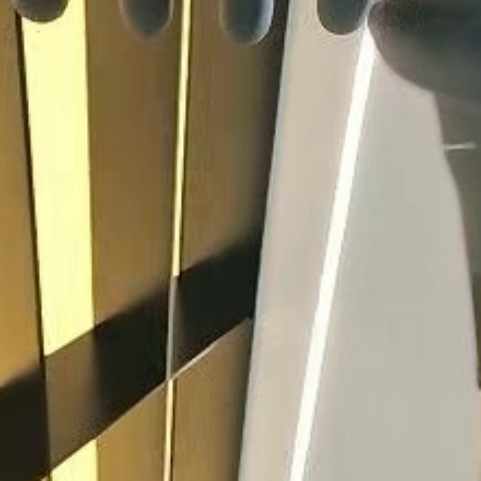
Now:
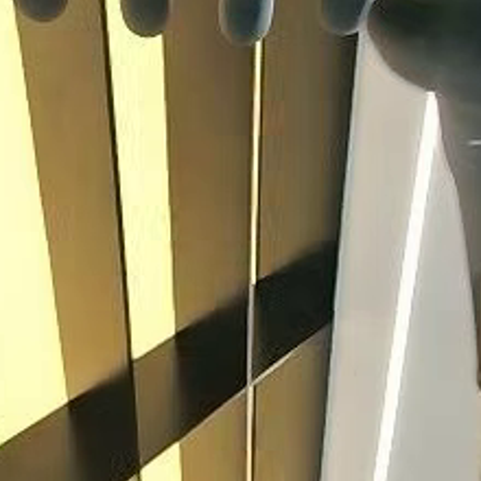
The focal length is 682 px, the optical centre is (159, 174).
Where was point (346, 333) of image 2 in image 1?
[268, 325]
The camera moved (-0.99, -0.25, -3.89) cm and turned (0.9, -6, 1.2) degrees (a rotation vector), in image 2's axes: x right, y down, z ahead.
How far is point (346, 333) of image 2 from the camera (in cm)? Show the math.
In image 1: (268, 325)
Lens distortion: small
Without the rotation = (268, 325) rotated by (-0.9, 6, -1.2) degrees = (347, 337)
Shift in y = 337 − 333 = 4 px, too small to triangulate
Depth ≈ 100.2 cm
